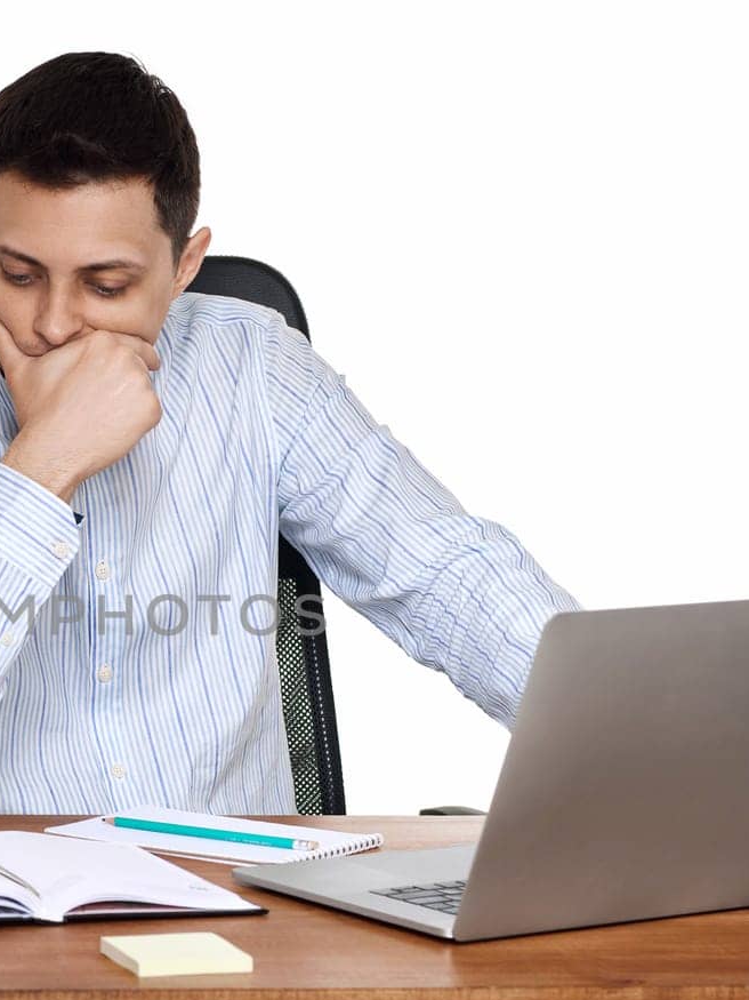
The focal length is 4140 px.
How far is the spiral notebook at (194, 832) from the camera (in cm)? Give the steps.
Edge pixels: (47, 830), (381, 842)
Physical size across the view ≈ 23.4 cm
Apparent size = √((381 - 47)² + (842 - 830)²) = 334 px
Depth = focal length × physical size / apparent size = 4140 × 23.4 / 334 = 290.0 cm
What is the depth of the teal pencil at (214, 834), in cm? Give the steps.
Edge pixels: (110, 821), (295, 844)
Physical size across the view ≈ 13.1 cm
Apparent size = √((295 - 110)² + (844 - 821)²) = 186 px
Depth = focal length × physical size / apparent size = 4140 × 13.1 / 186 = 291.6 cm
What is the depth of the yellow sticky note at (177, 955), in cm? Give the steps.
Edge pixels: (109, 960), (249, 954)
Physical size across the view ≈ 8.5 cm
Apparent size = √((249 - 109)² + (960 - 954)²) = 140 px
Depth = focal length × physical size / apparent size = 4140 × 8.5 / 140 = 251.4 cm
